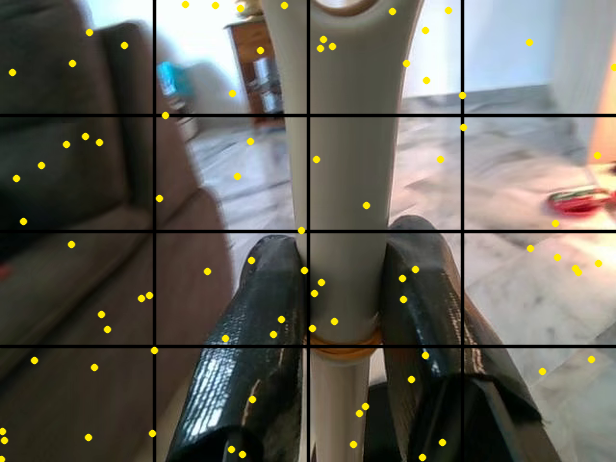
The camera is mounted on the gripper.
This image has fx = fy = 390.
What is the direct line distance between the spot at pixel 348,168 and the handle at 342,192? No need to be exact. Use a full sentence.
distance from the spot at pixel 348,168 to the handle at 342,192 is roughly 5 millimeters
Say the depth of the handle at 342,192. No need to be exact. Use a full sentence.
Relative to the camera, the handle at 342,192 sits at a depth of 73 millimeters.
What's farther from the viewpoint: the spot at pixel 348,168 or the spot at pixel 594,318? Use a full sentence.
Looking at the spot at pixel 348,168 and the spot at pixel 594,318, the one further back is the spot at pixel 594,318.
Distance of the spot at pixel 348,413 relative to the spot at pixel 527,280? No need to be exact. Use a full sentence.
The actual distance between the spot at pixel 527,280 and the spot at pixel 348,413 is close to 1219 millimeters.
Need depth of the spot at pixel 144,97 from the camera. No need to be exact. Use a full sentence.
Looking through the camera, the spot at pixel 144,97 is about 799 millimeters away.
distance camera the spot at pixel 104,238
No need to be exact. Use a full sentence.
The spot at pixel 104,238 is at a depth of 735 millimeters.
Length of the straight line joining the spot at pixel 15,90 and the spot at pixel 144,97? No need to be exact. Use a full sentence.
The vector from the spot at pixel 15,90 to the spot at pixel 144,97 has a length of 219 millimeters.
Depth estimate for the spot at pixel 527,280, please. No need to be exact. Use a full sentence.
In this image, the depth of the spot at pixel 527,280 is roughly 1160 millimeters.
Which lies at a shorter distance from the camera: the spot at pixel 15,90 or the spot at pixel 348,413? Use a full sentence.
Between the spot at pixel 15,90 and the spot at pixel 348,413, the one closer to the camera is the spot at pixel 348,413.
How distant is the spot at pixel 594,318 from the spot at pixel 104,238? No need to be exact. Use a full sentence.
Measured in 3D, the distance from the spot at pixel 104,238 to the spot at pixel 594,318 is 1169 millimeters.
